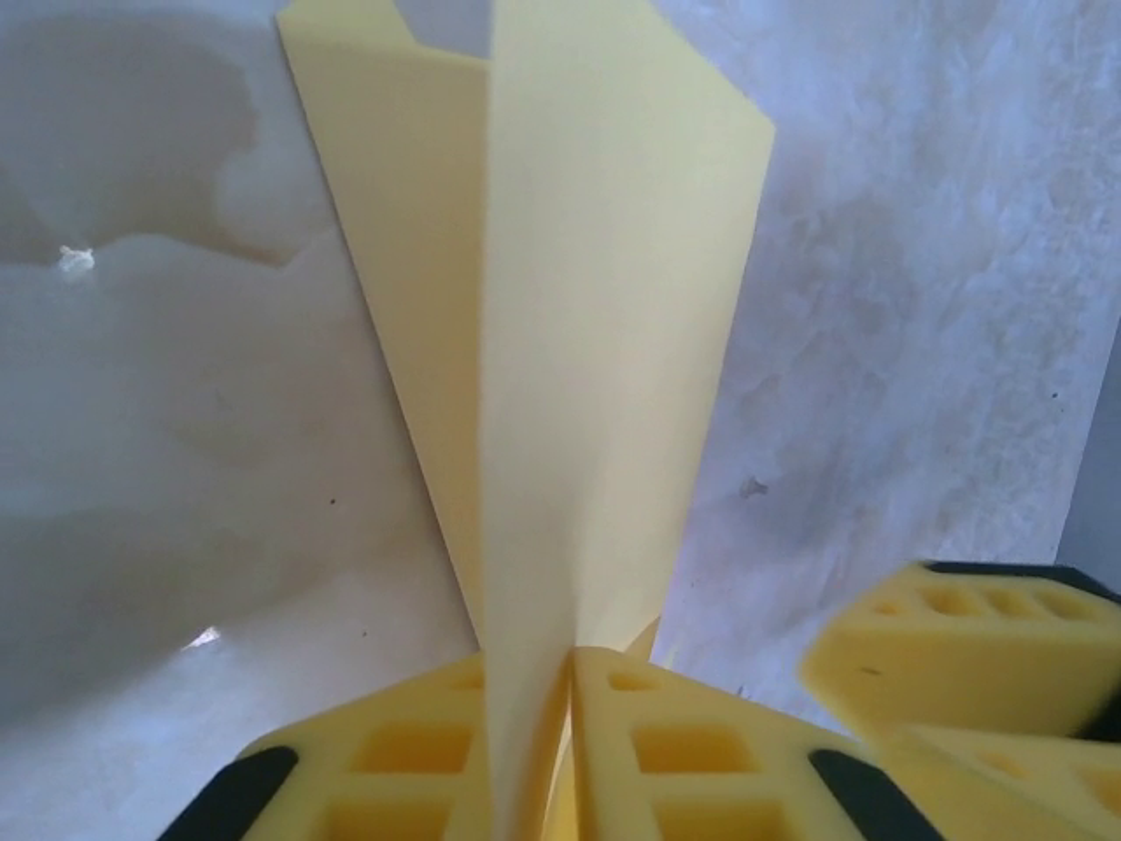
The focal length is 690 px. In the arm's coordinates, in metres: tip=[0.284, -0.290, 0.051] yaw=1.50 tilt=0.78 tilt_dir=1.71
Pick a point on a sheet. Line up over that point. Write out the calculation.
Sheet: pixel (578, 351)
Where the gripper would land: (407, 578)
Offset right in the picture ≈ 0.034 m
Offset up in the picture ≈ 0.035 m
Picture right, in the arm's axes = (cos(yaw), sin(yaw)) = (cos(1.50), sin(1.50)) = (0.071, 0.997)
Picture up, in the arm's axes = (-sin(yaw), cos(yaw)) = (-0.997, 0.071)
Move = offset right · picture right + offset up · picture up = 0.034 · (0.071, 0.997) + 0.035 · (-0.997, 0.071) = (-0.032, 0.036) m
New position = tip + move = (0.284, -0.290) + (-0.032, 0.036) = (0.252, -0.254) m
Distance to move = √((-0.032)² + 0.036²) = 0.048 m
Lined up before the move (within 0.02 m)? 0.048 ≥ 0.02, so no
